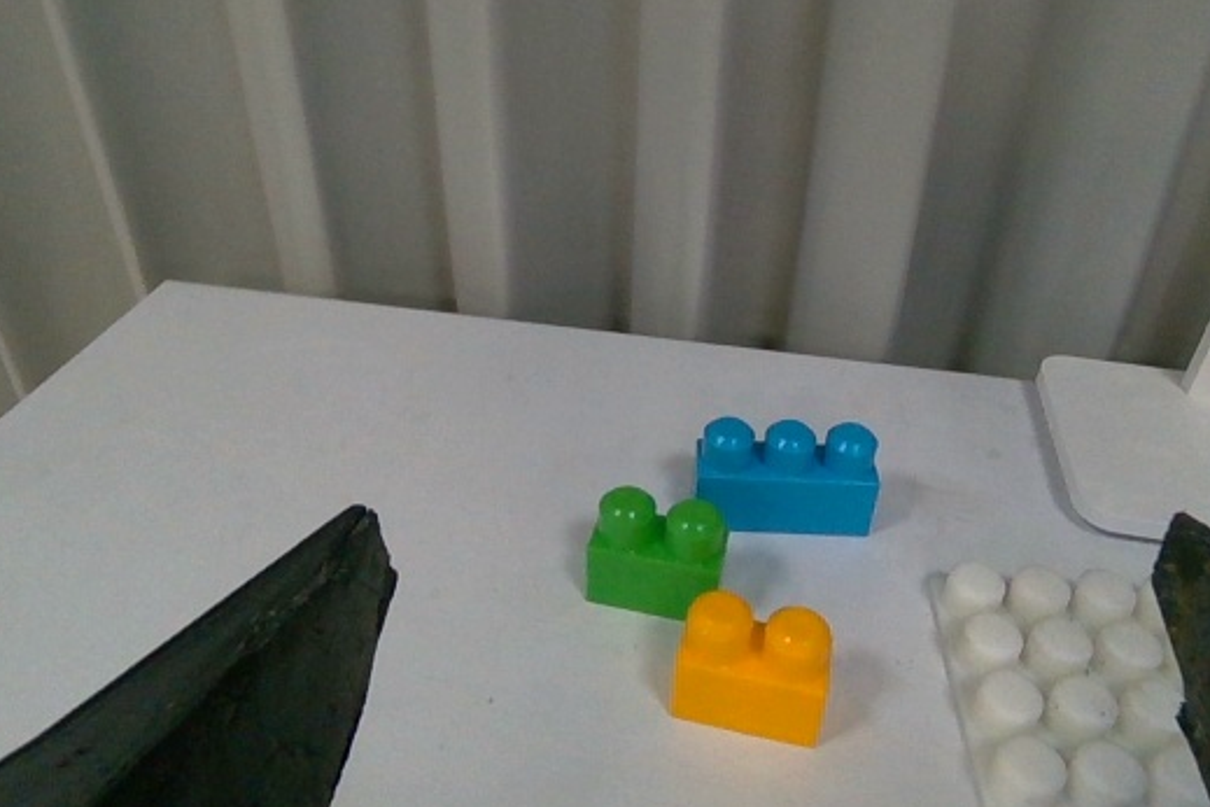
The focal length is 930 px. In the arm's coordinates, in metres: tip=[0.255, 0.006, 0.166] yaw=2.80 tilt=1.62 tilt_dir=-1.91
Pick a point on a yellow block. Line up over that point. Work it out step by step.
Yellow block: at (754, 668)
Where the gripper would land: below the image
Gap right in the image ~ 0.029 m
Gap up in the image ~ 0.205 m
Image right, in the arm's axes = (cos(yaw), sin(yaw)) = (cos(2.80), sin(2.80)) = (-0.942, 0.335)
Image up, in the arm's axes = (-sin(yaw), cos(yaw)) = (-0.335, -0.942)
Move = gap right * image right + gap up * image up = 0.029 * (-0.942, 0.335) + 0.205 * (-0.335, -0.942) = (-0.096, -0.183) m
New position = tip + move = (0.255, 0.006) + (-0.096, -0.183) = (0.159, -0.177) m
Distance to move = sqrt((-0.096)**2 + (-0.183)**2) = 0.207 m
Lined up already (within 0.02 m)? 0.207 >= 0.02, so no
